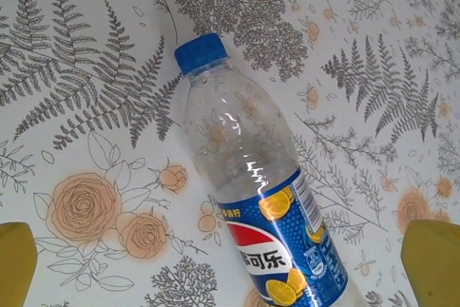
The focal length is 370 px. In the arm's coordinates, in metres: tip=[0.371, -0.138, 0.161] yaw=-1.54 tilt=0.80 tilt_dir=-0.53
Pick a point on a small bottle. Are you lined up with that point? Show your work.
Small bottle: pixel (240, 143)
Going straight down, the gripper lands at: (100, 205)
Offset right in the picture ≈ 0.068 m
Offset up in the picture ≈ 0.035 m
Picture right, in the arm's axes = (cos(yaw), sin(yaw)) = (cos(-1.54), sin(-1.54)) = (0.031, -1.000)
Picture up, in the arm's axes = (-sin(yaw), cos(yaw)) = (1.000, 0.031)
Move = offset right × picture right + offset up × picture up = 0.068 × (0.031, -1.000) + 0.035 × (1.000, 0.031) = (0.037, -0.067) m
Target = tip + move = (0.371, -0.138) + (0.037, -0.067) = (0.408, -0.205) m
Distance to move = √(0.037² + (-0.067)²) = 0.077 m
Lined up (within 0.02 m)? 0.077 ≥ 0.02, so no
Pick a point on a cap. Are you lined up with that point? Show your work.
Cap: pixel (202, 50)
Going straight down, the gripper lands at: (100, 205)
Offset right in the picture ≈ 0.045 m
Offset up in the picture ≈ 0.089 m
Picture right, in the arm's axes = (cos(yaw), sin(yaw)) = (cos(-1.54), sin(-1.54)) = (0.031, -1.000)
Picture up, in the arm's axes = (-sin(yaw), cos(yaw)) = (1.000, 0.031)
Move = offset right × picture right + offset up × picture up = 0.045 × (0.031, -1.000) + 0.089 × (1.000, 0.031) = (0.090, -0.042) m
Target = tip + move = (0.371, -0.138) + (0.090, -0.042) = (0.461, -0.180) m
Distance to move = √(0.090² + (-0.042)²) = 0.099 m
Lined up (within 0.02 m)? 0.099 ≥ 0.02, so no
